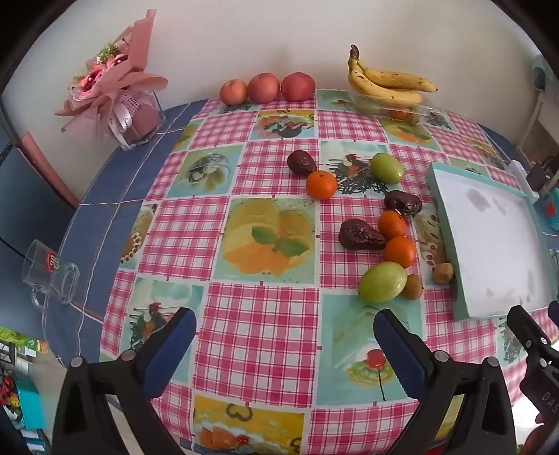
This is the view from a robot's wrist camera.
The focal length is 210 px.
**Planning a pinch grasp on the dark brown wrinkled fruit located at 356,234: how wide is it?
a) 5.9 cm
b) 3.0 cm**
b) 3.0 cm

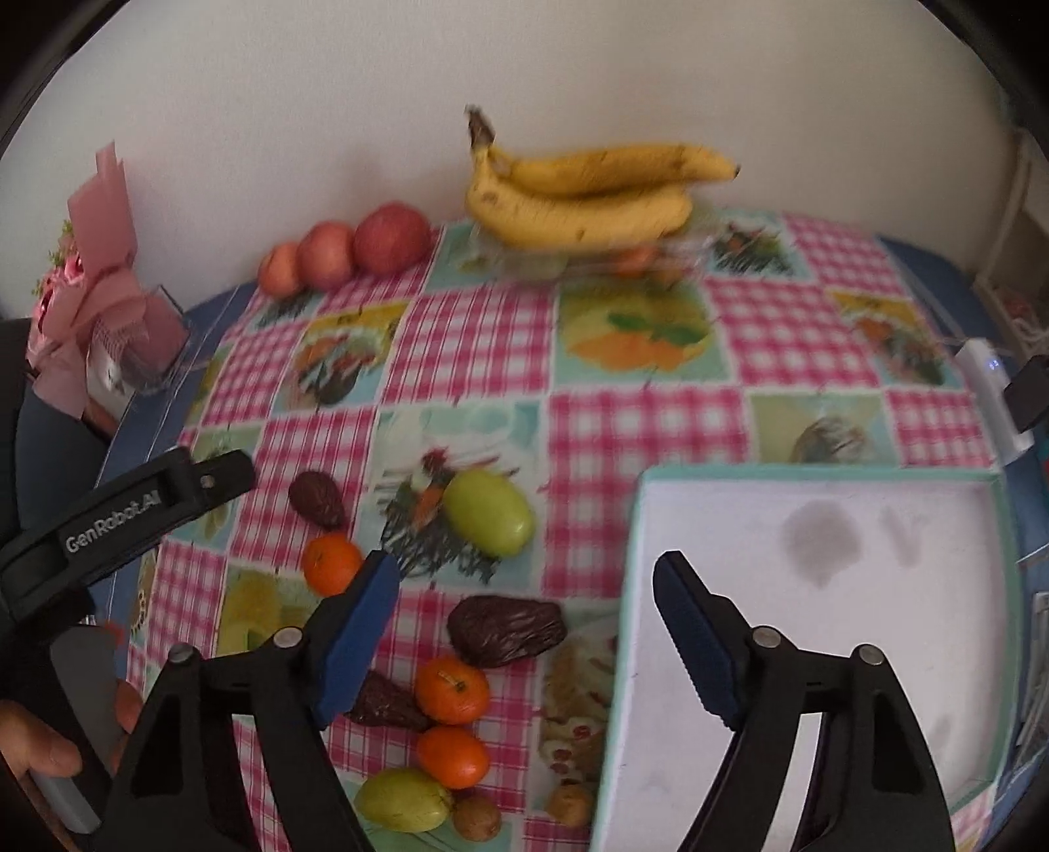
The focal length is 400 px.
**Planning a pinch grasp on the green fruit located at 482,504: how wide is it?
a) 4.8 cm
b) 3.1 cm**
a) 4.8 cm

